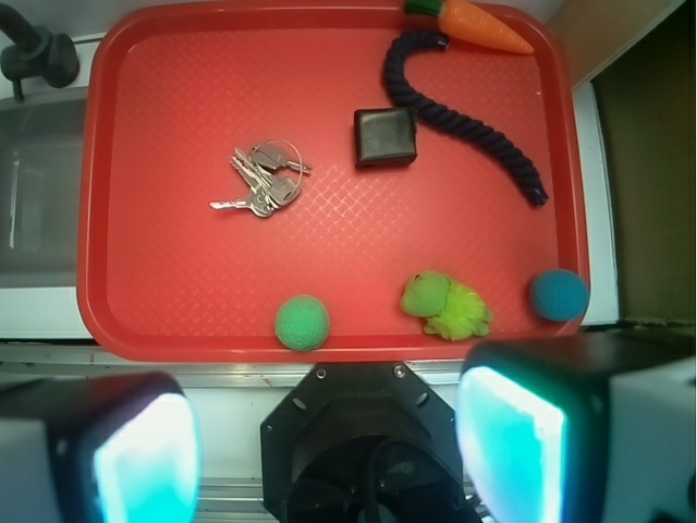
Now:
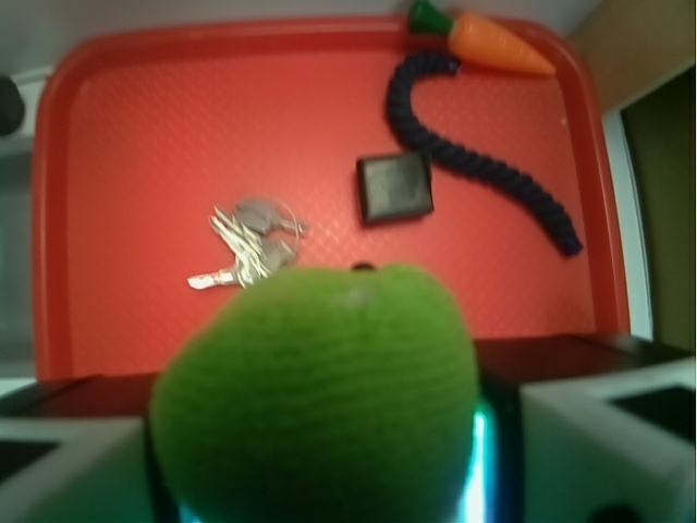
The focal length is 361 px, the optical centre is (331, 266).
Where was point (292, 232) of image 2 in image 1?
[297, 171]
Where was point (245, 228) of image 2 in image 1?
[259, 166]
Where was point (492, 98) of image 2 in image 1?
[475, 70]
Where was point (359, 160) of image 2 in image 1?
[356, 112]
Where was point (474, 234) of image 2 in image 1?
[453, 183]
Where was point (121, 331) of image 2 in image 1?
[150, 247]
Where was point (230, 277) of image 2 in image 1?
[244, 203]
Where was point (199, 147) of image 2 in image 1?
[225, 100]
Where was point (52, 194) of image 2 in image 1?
[101, 132]
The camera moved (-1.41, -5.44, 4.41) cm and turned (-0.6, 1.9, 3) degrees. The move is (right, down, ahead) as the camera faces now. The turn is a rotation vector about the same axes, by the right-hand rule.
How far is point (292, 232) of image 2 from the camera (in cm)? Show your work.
Match in image 1: (297, 171)
Lens distortion: small
Corrected for the turn = (297, 171) rotated by (0.6, -1.9, -3) degrees = (280, 169)
Shift in y = 169 - 232 = -63 px
Pixels from centre = 169 - 266 = -97 px
Depth = (focal length * move down - pixels from centre * move ahead) / shift = (361 * (-5.44) - (-97) * 4.41) / (-63) = (-1963.84 - (-427.77)) / (-63) = -1536.07 / (-63) = 24.4 cm
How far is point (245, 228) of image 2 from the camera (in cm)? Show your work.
Match in image 1: (259, 166)
Lens distortion: small
Corrected for the turn = (259, 166) rotated by (0.6, -1.9, -3) degrees = (241, 165)
Shift in y = 165 - 228 = -63 px
Pixels from centre = 165 - 266 = -101 px
Depth = (focal length * move down - pixels from centre * move ahead) / shift = (361 * (-5.44) - (-101) * 4.41) / (-63) = (-1963.84 - (-445.41)) / (-63) = -1518.43 / (-63) = 24.1 cm
